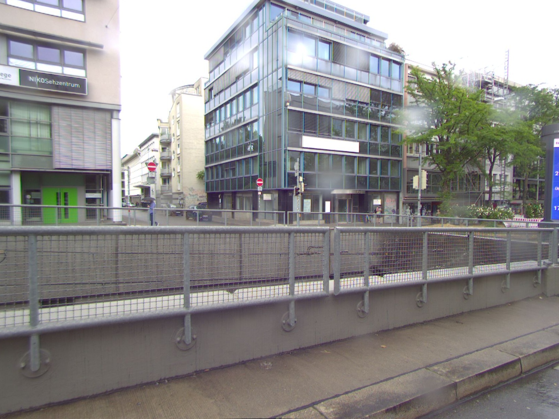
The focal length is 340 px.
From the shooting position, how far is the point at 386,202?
115 feet

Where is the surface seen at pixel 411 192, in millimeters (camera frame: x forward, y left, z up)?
(36464, -13660, 1677)

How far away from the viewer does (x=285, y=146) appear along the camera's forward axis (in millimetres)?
27335

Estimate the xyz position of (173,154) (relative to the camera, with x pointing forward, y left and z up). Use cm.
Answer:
(5595, 1752, 872)

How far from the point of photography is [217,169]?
38475 millimetres

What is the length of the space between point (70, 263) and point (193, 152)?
151ft

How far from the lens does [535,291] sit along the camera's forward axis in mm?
5980

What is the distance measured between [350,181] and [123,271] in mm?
24973

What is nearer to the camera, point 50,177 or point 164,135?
point 50,177

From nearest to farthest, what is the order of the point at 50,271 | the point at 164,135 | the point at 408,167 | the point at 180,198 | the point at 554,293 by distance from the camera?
1. the point at 554,293
2. the point at 50,271
3. the point at 408,167
4. the point at 180,198
5. the point at 164,135

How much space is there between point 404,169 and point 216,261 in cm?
2913

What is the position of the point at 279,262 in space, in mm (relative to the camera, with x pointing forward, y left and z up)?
(12628, 16, -1862)

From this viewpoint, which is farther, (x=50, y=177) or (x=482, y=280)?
(x=50, y=177)

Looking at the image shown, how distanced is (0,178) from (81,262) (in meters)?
13.1

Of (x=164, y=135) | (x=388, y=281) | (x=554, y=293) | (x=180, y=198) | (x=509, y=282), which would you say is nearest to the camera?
(x=509, y=282)

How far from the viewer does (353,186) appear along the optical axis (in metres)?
31.1

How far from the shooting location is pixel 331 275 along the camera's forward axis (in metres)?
14.5

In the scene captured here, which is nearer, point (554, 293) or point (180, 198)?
point (554, 293)

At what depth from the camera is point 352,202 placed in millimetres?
33575

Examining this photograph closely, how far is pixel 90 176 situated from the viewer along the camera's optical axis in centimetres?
2116

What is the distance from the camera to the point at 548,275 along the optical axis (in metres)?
6.12

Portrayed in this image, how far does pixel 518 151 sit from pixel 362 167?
13.9 meters

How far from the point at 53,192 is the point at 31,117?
4.29 metres
